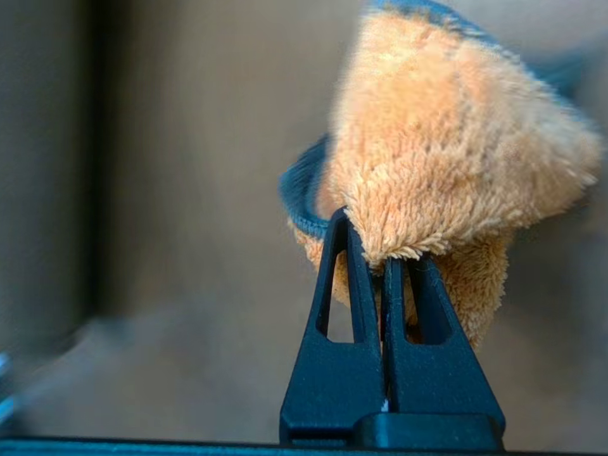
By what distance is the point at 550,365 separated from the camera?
0.608 ft

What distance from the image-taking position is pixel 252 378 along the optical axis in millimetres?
359

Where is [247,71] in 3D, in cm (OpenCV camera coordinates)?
(-3.3, -9.2, 24.6)

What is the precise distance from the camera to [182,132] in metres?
0.298

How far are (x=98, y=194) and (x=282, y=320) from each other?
201 millimetres

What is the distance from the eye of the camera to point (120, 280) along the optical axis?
443 mm

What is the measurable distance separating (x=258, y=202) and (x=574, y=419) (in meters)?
0.215

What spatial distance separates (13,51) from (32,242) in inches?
6.28

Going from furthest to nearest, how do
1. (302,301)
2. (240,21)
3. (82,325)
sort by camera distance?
(82,325) → (302,301) → (240,21)

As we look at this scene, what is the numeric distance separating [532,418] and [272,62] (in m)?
0.237

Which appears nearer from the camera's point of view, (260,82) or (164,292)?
(260,82)

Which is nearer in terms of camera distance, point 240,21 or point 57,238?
point 240,21

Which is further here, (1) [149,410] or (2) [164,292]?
(1) [149,410]

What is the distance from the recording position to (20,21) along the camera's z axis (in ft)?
0.739

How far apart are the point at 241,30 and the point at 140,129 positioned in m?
0.128

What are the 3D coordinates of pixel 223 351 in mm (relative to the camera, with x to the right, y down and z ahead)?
(-72, 110, 372)

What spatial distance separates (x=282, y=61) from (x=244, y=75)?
0.031m

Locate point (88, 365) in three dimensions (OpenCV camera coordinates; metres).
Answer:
(-0.309, 0.198, 0.616)

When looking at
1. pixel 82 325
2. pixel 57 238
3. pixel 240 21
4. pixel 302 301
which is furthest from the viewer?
pixel 82 325

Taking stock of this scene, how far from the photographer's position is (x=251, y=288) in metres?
0.315

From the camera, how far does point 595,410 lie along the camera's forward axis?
0.178 m

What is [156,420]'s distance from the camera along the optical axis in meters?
0.531

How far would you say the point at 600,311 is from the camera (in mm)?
163
